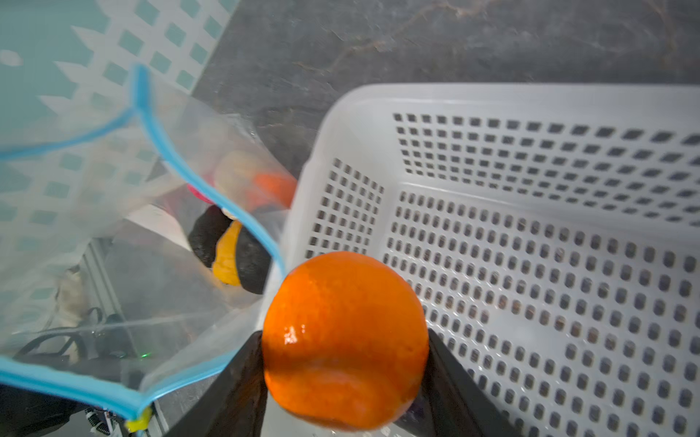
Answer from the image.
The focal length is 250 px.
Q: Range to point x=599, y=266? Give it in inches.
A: About 7.3 in from the camera.
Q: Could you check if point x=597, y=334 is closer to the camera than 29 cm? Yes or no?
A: Yes.
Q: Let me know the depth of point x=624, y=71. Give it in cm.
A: Roughly 20.0 cm from the viewpoint.
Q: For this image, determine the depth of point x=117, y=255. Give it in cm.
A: The depth is 49.4 cm.
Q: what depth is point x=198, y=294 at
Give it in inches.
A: 14.7 in from the camera.
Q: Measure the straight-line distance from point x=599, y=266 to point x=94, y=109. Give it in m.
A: I'd say 0.745 m.
